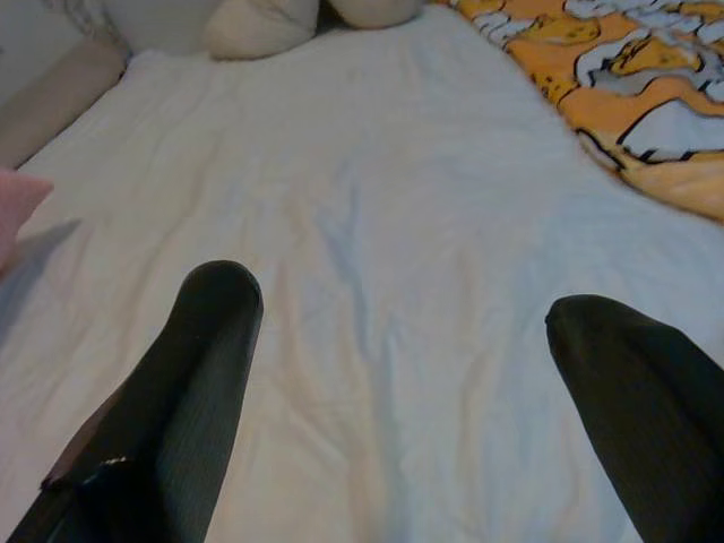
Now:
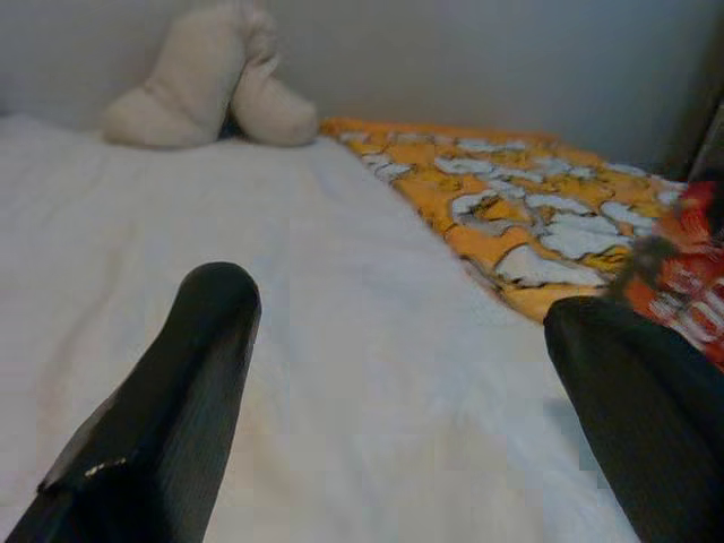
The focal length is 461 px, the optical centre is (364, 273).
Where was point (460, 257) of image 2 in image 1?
[576, 131]
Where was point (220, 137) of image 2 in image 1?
[317, 32]
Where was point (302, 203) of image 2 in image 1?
[393, 91]
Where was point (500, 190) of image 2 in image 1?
[658, 27]
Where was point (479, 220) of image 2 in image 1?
[614, 75]
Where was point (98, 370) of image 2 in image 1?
[169, 292]
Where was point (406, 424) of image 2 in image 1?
[459, 346]
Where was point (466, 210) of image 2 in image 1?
[599, 66]
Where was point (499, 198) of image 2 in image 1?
[651, 39]
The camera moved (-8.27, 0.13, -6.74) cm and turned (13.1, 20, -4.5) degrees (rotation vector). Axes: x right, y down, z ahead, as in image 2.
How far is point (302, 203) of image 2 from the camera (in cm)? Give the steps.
In image 1: (393, 91)
Lens distortion: small
With the camera's turn undone = (393, 91) rotated by (-13.1, -20, 4.5) degrees = (241, 198)
Parallax in x = 241 - 302 = -61 px
Pixels from centre = 241 - 364 = -123 px
Depth = (focal length · move right - pixels from centre · move ahead) / parallax = (461 · (-8.27) - (-123) · (-6.74)) / (-61) = (-3812.47 - 829.02) / (-61) = -4641.49 / (-61) = 76.1 cm
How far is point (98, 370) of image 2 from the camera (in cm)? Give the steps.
In image 1: (169, 292)
Lens distortion: small
With the camera's turn undone = (169, 292) rotated by (-13.1, -20, 4.5) degrees = (-85, 393)
Parallax in x = -85 - 98 = -183 px
Pixels from centre = -85 - 364 = -449 px
Depth = (focal length · move right - pixels from centre · move ahead) / parallax = (461 · (-8.27) - (-449) · (-6.74)) / (-183) = (-3812.47 - 3026.26) / (-183) = -6838.73 / (-183) = 37.4 cm
